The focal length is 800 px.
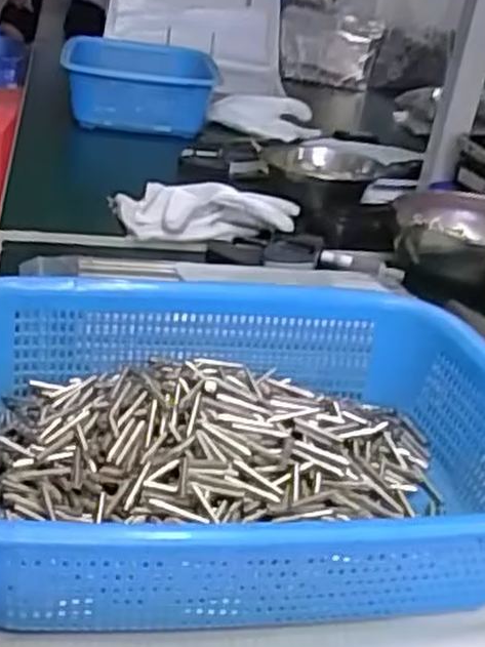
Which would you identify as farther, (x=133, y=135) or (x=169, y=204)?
(x=133, y=135)

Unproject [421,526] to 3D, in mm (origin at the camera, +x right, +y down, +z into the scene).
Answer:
(64, 73, 286)

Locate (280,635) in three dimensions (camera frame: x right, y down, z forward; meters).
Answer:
(0.016, 0.130, 0.323)

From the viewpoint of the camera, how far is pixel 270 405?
43.7 cm

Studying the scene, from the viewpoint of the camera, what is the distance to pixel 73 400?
421 mm

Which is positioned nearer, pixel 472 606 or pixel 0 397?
pixel 472 606

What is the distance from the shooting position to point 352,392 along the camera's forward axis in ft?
1.60

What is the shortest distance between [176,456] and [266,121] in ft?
2.77

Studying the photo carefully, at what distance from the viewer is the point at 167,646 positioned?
0.31 metres

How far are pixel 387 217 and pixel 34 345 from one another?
429 mm

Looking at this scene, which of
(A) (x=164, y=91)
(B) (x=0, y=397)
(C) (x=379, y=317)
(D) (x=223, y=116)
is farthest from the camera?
(D) (x=223, y=116)

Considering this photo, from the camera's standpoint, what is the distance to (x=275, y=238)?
0.69 meters

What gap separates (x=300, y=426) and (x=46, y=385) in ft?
0.46

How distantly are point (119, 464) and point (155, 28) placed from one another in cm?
141.7

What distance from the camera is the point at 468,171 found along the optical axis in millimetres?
817

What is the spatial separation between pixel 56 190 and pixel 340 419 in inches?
31.20

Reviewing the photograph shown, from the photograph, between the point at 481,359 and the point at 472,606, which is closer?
the point at 472,606

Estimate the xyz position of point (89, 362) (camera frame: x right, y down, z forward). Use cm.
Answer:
(-8.6, 2.2, 44.3)

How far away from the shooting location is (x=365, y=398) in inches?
19.20

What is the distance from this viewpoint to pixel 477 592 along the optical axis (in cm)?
33.9

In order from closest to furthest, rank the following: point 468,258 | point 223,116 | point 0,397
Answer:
point 0,397 → point 468,258 → point 223,116

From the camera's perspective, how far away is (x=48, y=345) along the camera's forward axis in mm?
433

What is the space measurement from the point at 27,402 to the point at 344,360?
0.19 meters
